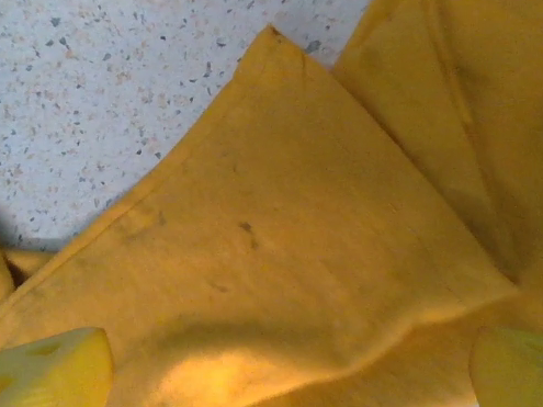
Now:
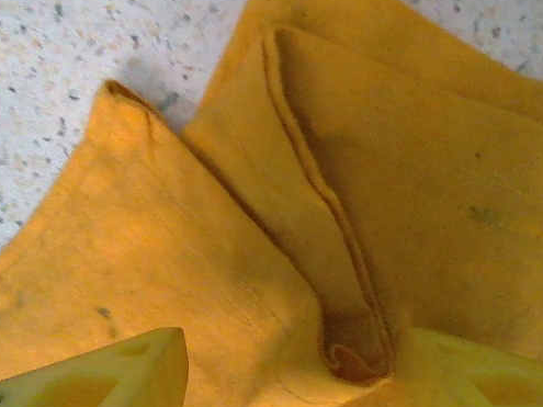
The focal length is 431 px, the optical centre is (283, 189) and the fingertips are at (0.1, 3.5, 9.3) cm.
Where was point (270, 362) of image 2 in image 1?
[404, 272]
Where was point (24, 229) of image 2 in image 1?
[165, 159]
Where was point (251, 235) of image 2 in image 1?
[393, 157]
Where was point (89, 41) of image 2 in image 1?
out of view
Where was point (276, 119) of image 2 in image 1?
[434, 54]
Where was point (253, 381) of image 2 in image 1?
[387, 289]
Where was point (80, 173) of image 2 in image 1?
[226, 109]
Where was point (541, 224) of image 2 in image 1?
out of view
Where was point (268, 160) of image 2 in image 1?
[416, 90]
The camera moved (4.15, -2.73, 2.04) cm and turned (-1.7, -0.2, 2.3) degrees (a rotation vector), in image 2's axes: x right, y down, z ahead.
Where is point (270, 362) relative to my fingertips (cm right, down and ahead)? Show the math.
Same point in image 1: (404, 272)
Lens distortion: small
Without the rotation = (404, 272) rotated by (1.7, 0.2, -2.3) degrees = (408, 254)
Disparity in x = 408 - 270 = 138 px
Pixels from centre = 408 - 283 = 125 px
Depth = (focal length × move right - pixels from centre × move ahead) / disparity = (431 × 4.15 - 125 × 2.04) / 138 = (1788.65 - 255) / 138 = 1533.65 / 138 = 11.1 cm
Right of the camera = (x - centre x) × depth / focal length = (270 - 283) × 11.1 / 431 = -0.3 cm
Down from the camera = (y - centre y) × depth / focal length = (362 - 189) × 11.1 / 431 = 4.5 cm
From the fingertips = (right, down, depth) - fingertips = (-0.3, 4.5, 11.1) - (0.1, 3.5, 9.3) = (-0.4, 1.0, 1.8) cm
Between the fingers? maybe
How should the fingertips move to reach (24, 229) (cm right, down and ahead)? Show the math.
Same point in image 1: (165, 159)
Lens distortion: small
Without the rotation = (165, 159) rotated by (1.7, 0.2, -2.3) degrees = (165, 151)
Disparity in x = 165 - 24 = 141 px
Pixels from centre = 165 - 283 = -118 px
Depth = (focal length × move right - pixels from centre × move ahead) / disparity = (431 × 4.15 - (-118) × 2.04) / 141 = (1788.65 - (-240.72)) / 141 = 2029.37 / 141 = 14.4 cm
Right of the camera ≈ -8.8 cm
Down from the camera ≈ 1.4 cm
From the fingertips = (right, down, depth) - fingertips = (-8.8, 1.4, 14.4) - (0.1, 3.5, 9.3) = (-8.9, -2.1, 5.1) cm
Between the fingers? no
